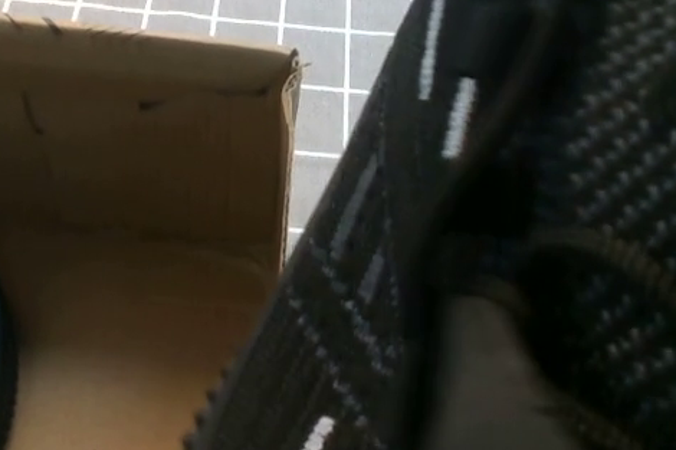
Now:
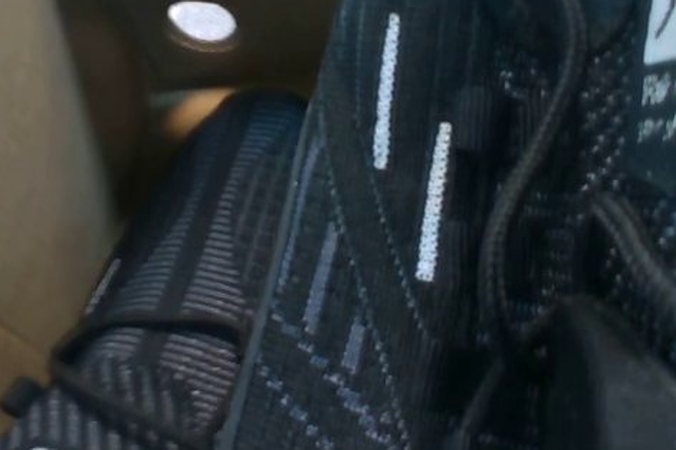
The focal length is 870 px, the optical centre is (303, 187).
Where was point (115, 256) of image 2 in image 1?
out of view
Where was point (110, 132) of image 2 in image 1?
out of view
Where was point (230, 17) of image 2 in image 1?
out of view
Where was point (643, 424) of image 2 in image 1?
on the gripper
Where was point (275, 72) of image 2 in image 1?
out of view
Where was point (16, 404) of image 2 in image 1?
out of view
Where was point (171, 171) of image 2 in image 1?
out of view
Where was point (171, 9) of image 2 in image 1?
out of view
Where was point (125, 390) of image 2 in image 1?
out of view
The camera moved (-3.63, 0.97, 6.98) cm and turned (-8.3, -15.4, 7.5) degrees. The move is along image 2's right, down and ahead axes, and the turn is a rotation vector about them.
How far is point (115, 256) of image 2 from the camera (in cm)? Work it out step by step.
Same point in image 1: out of view, so can't triangulate
Depth by eye ≈ 28.0 cm
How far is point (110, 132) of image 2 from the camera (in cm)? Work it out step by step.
Same point in image 1: out of view, so can't triangulate
Depth by eye ≈ 32.4 cm
